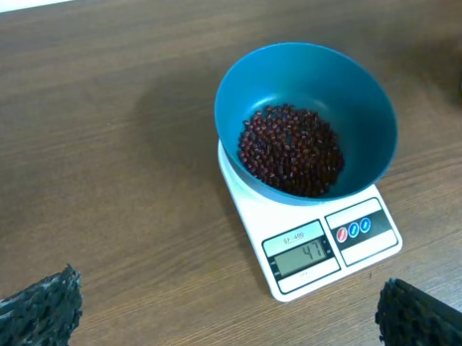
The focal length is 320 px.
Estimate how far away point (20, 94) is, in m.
0.396
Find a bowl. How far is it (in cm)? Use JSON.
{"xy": [299, 74], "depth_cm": 35.1}
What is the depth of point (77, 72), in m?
0.417
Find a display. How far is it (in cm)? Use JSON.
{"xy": [301, 257], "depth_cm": 32.5}
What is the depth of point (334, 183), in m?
0.336
